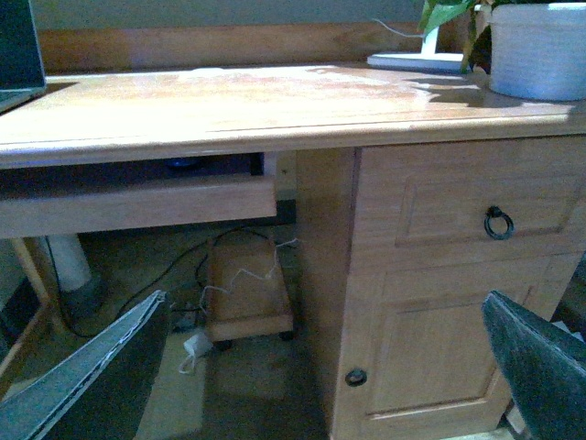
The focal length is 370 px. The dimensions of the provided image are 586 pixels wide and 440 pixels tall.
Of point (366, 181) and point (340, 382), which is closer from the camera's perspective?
point (366, 181)

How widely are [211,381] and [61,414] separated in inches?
41.14

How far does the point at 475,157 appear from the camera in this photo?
0.456m

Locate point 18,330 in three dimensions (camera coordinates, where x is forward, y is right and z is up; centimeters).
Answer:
(106.8, -81.2, -31.4)

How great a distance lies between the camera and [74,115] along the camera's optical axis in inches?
18.56

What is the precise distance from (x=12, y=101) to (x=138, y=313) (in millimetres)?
587

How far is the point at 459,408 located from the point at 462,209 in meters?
0.521

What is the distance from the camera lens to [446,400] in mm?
766

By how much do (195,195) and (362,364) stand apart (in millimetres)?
448

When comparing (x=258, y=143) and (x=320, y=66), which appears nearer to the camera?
(x=258, y=143)

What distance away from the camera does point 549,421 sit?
3.11 inches

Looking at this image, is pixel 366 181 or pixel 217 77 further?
pixel 217 77

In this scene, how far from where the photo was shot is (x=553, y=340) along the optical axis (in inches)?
3.07

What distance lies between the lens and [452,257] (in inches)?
21.49

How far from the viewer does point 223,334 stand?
1059 millimetres

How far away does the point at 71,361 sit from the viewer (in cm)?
7.2

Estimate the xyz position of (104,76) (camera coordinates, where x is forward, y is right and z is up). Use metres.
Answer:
(0.746, -0.389, 0.305)

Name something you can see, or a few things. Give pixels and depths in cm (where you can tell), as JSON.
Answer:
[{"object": "small wooden stand", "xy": [248, 293]}, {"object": "mouse", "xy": [184, 164], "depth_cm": 42.3}, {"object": "white pot", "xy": [536, 50], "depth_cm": 46.6}]
